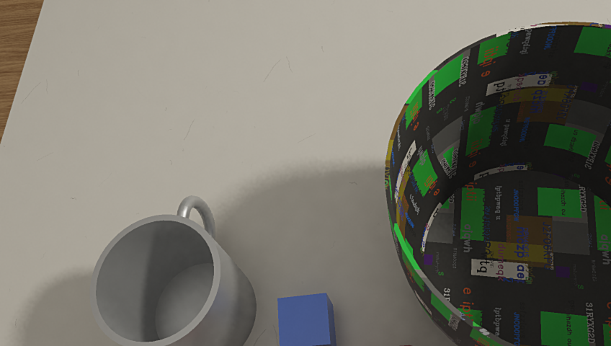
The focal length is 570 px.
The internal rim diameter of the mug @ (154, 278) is 89 mm.
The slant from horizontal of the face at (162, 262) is 89 degrees.
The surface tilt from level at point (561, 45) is 90 degrees.
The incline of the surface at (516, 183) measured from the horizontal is 0 degrees.
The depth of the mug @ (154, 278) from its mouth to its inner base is 102 mm.
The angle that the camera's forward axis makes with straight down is 29 degrees.
